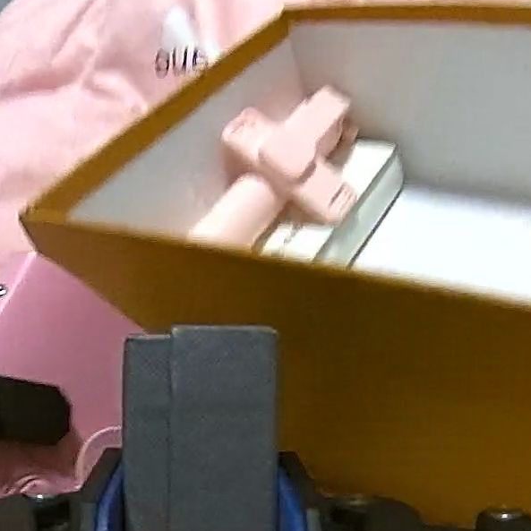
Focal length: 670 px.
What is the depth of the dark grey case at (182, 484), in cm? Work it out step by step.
Actual size ≈ 2.8 cm
Edges: (124, 484), (276, 484)
Size in pixels = 276 - 124 = 152 px
Distance = focal length * actual size / size in pixels = 670 * 2.8 / 152 = 12.3 cm
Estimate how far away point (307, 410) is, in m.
0.22
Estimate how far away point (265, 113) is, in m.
0.36
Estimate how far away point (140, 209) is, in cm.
29.7
